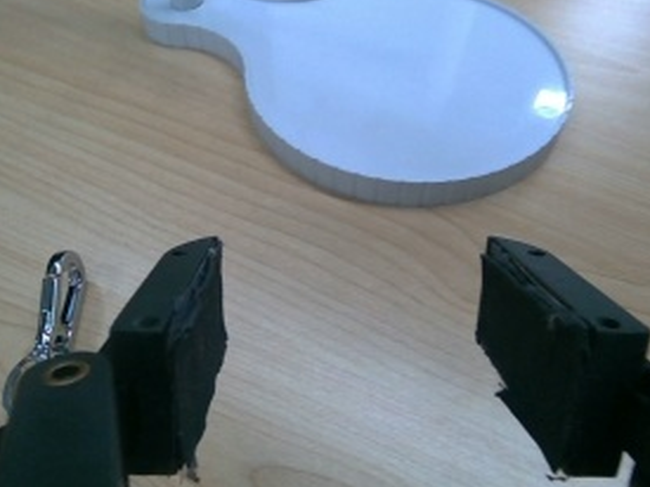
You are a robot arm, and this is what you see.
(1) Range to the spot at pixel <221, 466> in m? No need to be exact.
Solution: 0.17 meters.
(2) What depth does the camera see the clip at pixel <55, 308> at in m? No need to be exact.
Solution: 0.19 meters.
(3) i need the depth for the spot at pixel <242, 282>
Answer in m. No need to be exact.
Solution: 0.21 meters.
